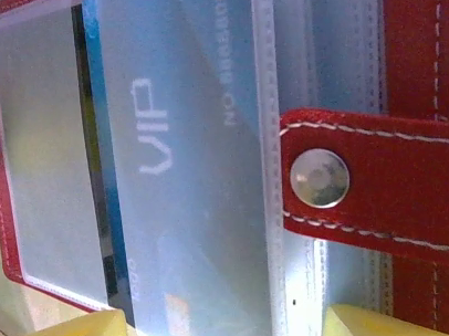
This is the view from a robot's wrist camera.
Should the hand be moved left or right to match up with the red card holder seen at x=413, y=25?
right
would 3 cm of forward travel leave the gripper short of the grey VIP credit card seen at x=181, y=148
No
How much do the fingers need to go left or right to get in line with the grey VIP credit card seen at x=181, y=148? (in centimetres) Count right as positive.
-0.9
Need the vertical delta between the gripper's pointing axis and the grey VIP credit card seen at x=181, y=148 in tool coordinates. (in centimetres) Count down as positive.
-3.7
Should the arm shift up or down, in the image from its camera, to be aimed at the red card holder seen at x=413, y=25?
up
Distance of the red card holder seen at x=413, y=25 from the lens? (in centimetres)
7.0
